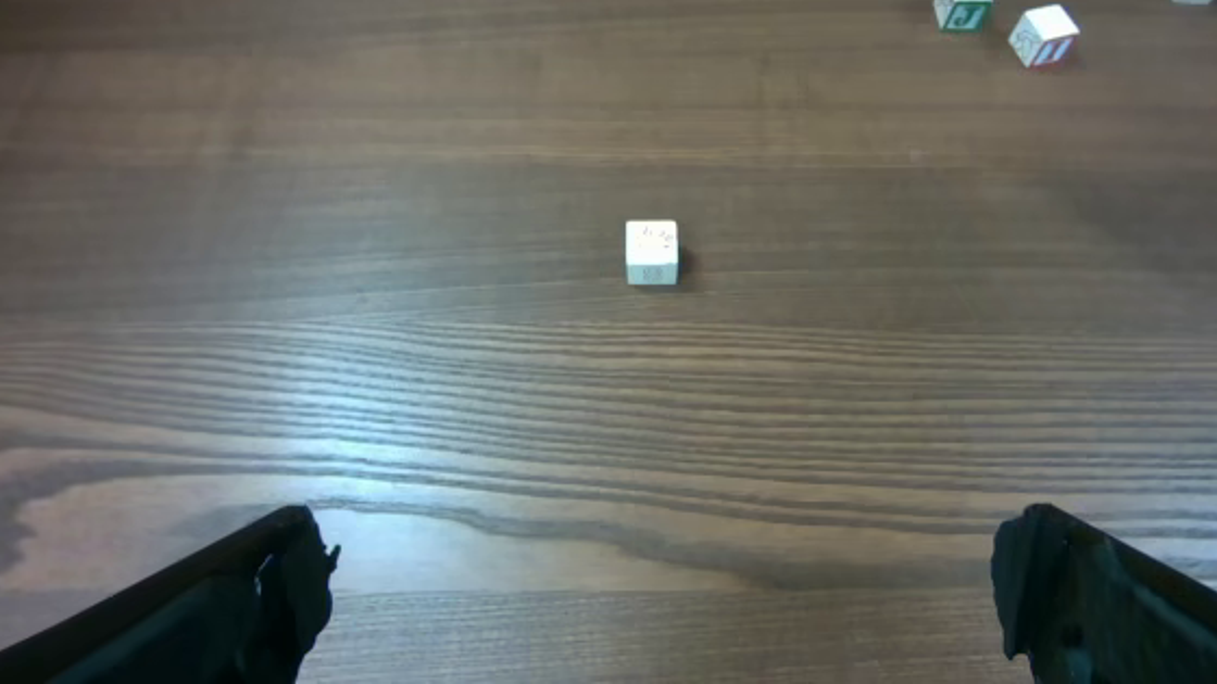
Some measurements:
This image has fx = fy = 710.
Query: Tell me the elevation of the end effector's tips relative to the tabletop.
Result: The fingertips are 293 millimeters off the tabletop.
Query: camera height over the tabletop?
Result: The camera is 393 millimeters above the tabletop.
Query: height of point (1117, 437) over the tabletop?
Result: Measured up from the tabletop, point (1117, 437) is at 0 millimeters.
